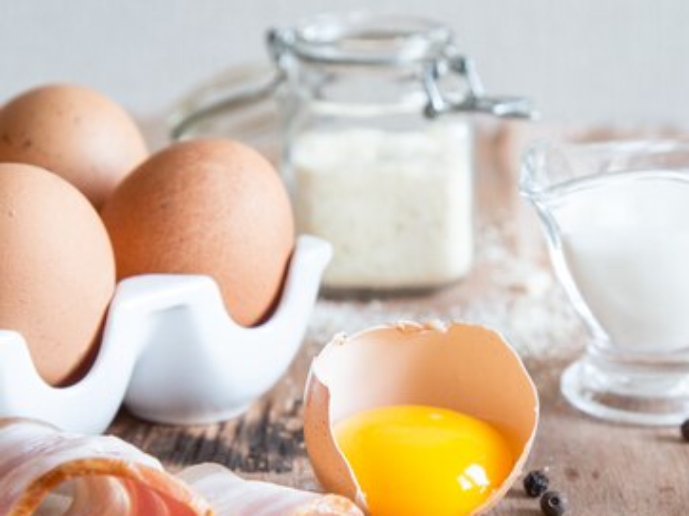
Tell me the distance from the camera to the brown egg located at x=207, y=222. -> 50.5 centimetres
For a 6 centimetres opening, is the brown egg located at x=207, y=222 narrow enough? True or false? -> true
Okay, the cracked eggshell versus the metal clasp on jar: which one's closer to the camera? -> the cracked eggshell
